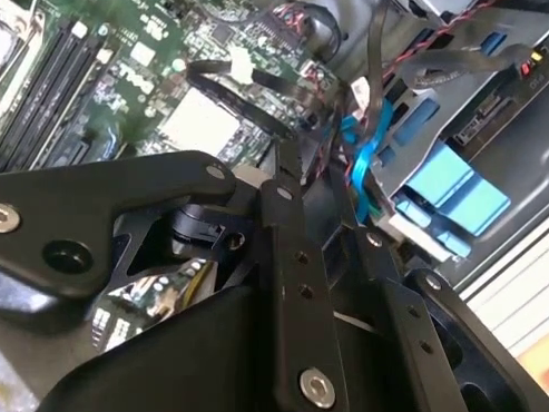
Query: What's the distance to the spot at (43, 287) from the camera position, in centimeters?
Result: 6.3 cm
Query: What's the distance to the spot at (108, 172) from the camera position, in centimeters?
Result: 9.0 cm
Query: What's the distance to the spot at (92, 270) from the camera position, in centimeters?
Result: 6.9 cm
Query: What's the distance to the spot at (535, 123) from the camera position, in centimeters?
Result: 26.1 cm
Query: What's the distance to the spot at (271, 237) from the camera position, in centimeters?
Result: 9.6 cm
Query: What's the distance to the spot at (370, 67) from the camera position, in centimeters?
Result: 22.5 cm
